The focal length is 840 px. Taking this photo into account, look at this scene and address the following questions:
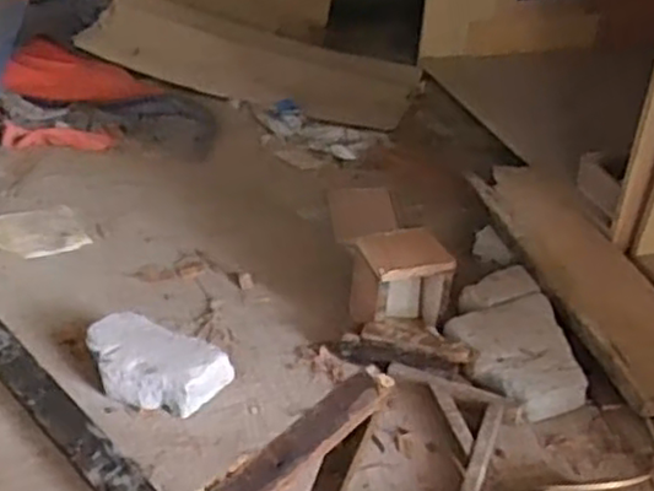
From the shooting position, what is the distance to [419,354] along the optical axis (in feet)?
4.150

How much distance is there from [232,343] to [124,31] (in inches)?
48.32

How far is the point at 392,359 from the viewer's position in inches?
50.67

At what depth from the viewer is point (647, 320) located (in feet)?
4.469

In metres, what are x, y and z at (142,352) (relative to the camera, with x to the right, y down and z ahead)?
(-0.270, 0.157, 1.216)

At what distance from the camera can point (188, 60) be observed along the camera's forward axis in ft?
7.169

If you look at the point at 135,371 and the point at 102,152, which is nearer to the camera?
the point at 135,371

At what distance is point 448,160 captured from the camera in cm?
189.7

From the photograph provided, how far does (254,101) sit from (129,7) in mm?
511

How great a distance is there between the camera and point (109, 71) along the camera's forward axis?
2.209 metres

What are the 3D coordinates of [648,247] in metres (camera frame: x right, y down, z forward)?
(0.571, 0.003, 1.506)

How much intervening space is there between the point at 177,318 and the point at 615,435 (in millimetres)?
694

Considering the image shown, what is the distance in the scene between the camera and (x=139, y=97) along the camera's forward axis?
2.012 metres

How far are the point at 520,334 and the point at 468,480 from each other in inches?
10.29

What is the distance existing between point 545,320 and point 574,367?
0.095 m

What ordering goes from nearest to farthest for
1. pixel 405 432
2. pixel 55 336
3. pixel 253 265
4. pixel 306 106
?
pixel 405 432, pixel 55 336, pixel 253 265, pixel 306 106

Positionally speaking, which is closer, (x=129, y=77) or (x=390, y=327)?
(x=390, y=327)

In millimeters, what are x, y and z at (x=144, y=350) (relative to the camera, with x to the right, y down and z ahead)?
(-269, 154, 1220)

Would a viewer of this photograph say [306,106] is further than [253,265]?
Yes

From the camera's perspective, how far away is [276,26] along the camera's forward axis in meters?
2.457

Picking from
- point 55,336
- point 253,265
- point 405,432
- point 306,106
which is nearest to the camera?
point 405,432

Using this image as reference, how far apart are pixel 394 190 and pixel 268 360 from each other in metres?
0.546

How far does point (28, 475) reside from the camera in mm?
1092
